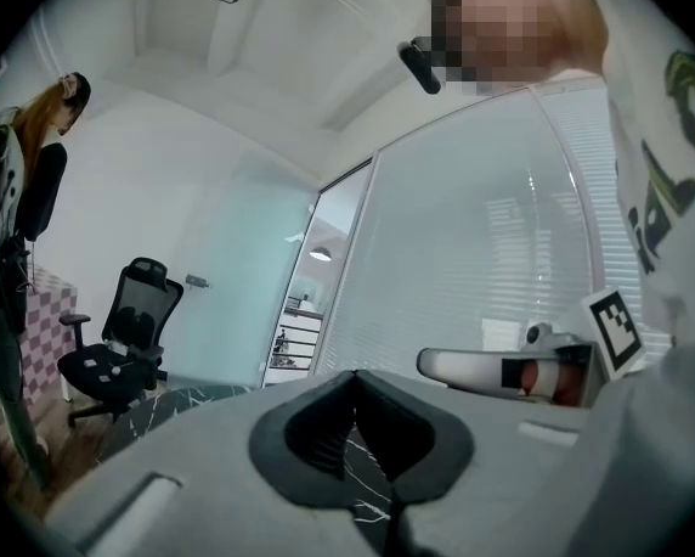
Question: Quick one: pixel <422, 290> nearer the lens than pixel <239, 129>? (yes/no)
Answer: Yes.

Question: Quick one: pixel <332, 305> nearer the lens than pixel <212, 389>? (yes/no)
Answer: No.

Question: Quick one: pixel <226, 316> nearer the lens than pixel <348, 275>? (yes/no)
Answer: No.

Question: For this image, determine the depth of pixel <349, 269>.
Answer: 106.5 cm.

